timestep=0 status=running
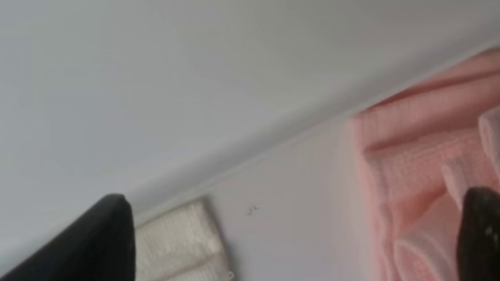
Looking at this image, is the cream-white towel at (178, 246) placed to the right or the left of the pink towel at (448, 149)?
left
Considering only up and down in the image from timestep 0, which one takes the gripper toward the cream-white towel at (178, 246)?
down
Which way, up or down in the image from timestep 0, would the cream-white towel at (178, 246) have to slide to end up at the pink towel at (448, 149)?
up
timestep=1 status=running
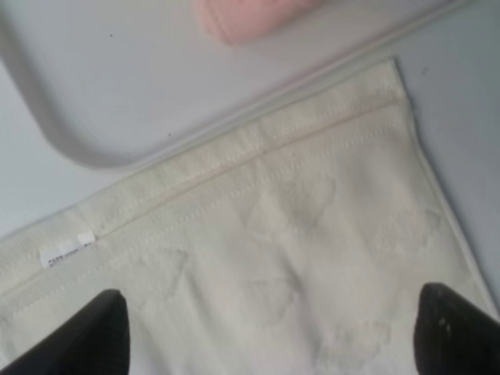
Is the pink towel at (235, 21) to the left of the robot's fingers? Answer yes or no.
yes
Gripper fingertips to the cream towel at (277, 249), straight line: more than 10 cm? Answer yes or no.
yes
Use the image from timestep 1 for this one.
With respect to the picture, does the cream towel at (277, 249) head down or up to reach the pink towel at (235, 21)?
up
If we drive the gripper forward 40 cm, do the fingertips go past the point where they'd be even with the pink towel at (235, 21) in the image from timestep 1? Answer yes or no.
yes
